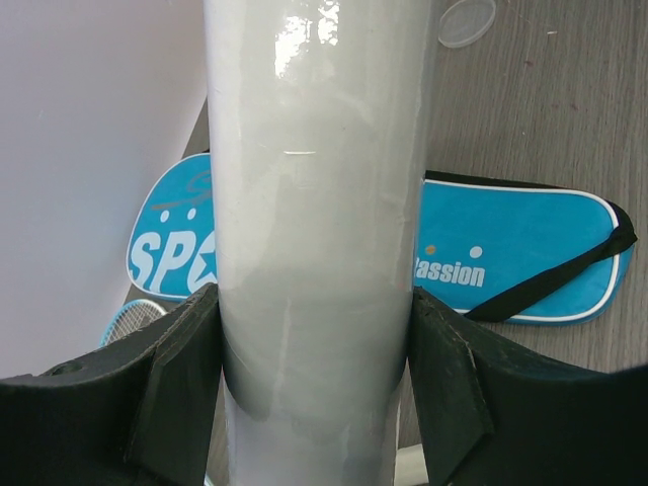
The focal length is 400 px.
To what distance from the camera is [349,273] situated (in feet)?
0.335

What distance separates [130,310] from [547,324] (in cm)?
59.6

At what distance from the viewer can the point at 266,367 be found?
111mm

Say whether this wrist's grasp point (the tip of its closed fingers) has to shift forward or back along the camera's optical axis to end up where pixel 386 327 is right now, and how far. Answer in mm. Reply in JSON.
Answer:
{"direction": "back", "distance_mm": 37}

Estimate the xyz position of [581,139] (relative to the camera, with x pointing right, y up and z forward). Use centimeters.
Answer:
(21.3, 8.8, 32.6)

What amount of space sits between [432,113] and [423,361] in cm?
36.7

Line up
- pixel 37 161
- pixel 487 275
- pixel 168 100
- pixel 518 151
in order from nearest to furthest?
1. pixel 487 275
2. pixel 518 151
3. pixel 37 161
4. pixel 168 100

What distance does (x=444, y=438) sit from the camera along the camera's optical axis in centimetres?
9.8

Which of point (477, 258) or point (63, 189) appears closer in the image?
point (477, 258)

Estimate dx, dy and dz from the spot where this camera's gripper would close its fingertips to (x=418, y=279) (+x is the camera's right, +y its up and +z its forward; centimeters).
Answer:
(8.3, -1.1, 19.1)

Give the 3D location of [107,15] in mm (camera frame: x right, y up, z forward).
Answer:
(-364, 384, 658)

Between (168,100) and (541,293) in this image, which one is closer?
(541,293)

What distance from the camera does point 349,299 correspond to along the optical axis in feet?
0.341

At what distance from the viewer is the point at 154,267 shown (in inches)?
24.36

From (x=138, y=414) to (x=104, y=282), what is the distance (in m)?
0.698

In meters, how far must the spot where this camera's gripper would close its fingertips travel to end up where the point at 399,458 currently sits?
0.217

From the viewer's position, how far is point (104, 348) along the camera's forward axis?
0.087m

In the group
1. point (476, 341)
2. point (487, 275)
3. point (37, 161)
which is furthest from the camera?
point (37, 161)

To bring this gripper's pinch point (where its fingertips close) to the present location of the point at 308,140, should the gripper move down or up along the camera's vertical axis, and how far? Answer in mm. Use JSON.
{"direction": "up", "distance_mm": 43}

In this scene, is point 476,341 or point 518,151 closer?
point 476,341

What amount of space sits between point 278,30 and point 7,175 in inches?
26.08

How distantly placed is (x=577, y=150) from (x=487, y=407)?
327 mm

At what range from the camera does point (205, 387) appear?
0.114 meters

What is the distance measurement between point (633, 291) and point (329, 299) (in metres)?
0.269

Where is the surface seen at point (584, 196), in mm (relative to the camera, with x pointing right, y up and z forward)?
(189, 35, 287)

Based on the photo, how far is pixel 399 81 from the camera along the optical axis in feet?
0.305

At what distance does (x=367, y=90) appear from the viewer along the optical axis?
0.091 m
